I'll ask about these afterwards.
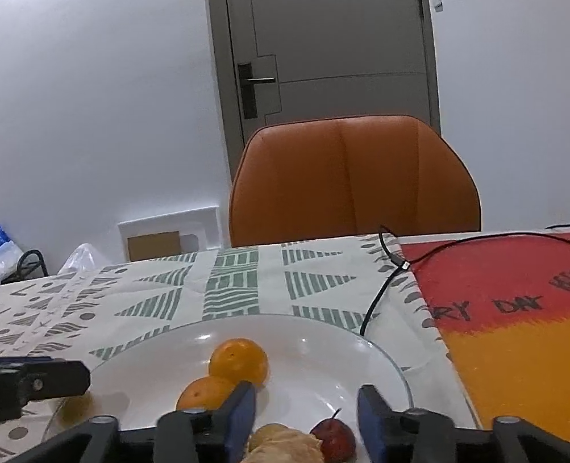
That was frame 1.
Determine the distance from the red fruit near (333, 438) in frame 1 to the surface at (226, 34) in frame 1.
~1712 millimeters
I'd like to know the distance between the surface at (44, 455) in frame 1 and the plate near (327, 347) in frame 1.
~216 millimeters
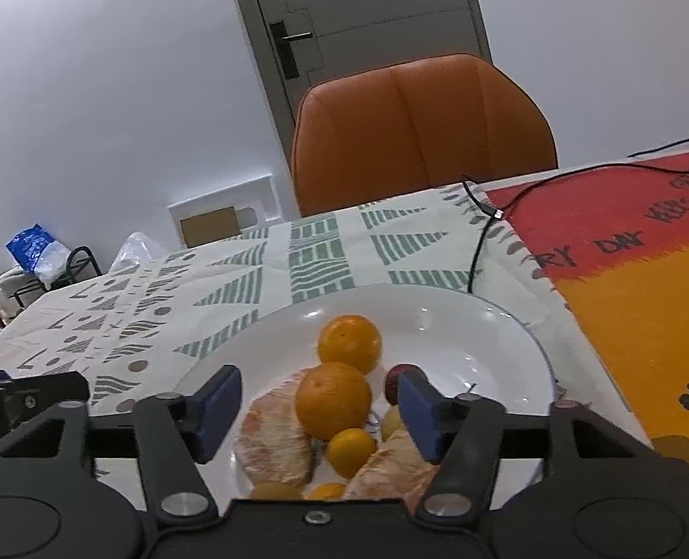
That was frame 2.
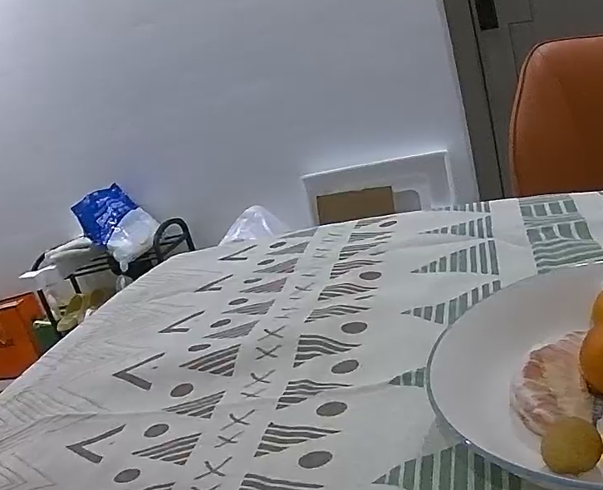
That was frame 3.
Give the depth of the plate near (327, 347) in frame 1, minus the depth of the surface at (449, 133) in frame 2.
-518 millimeters
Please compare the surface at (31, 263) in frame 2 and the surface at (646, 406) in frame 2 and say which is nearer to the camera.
the surface at (646, 406) in frame 2
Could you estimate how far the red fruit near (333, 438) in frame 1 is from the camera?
~194 millimeters
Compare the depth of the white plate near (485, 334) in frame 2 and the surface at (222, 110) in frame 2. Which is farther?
the surface at (222, 110) in frame 2
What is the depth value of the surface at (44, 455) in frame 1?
~66 millimeters
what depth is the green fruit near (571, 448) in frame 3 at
~237 millimeters
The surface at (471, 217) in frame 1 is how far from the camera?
~753 millimeters
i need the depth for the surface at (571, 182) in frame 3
~778 millimeters
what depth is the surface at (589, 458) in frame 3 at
~234 millimeters
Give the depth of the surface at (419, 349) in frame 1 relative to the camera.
~285 millimeters
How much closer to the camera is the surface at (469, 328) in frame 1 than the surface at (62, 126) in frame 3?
1904 millimeters
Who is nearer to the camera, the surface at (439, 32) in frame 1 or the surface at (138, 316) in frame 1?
the surface at (138, 316) in frame 1
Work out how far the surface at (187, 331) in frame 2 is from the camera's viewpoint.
~381 millimeters
